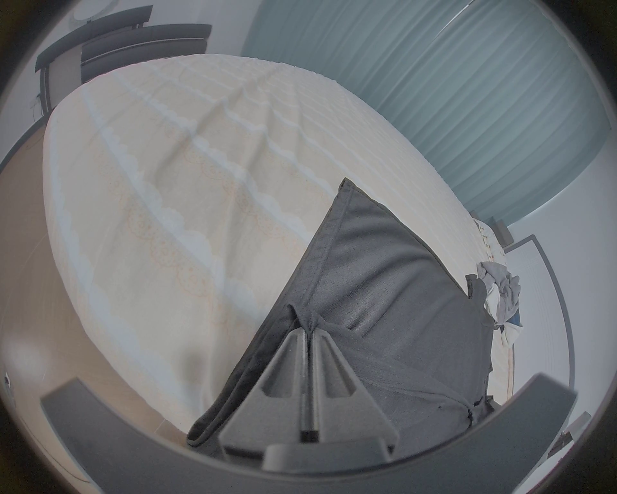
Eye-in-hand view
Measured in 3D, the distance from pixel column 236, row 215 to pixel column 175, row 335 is ten centimetres.
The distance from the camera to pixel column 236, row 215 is thirteen centimetres.
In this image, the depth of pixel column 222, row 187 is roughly thirteen centimetres.
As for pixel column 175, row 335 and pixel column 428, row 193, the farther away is pixel column 428, row 193.
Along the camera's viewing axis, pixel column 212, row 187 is thirteen centimetres out.
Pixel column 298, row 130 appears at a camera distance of twenty-three centimetres.
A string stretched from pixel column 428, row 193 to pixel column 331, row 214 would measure forty-seven centimetres.
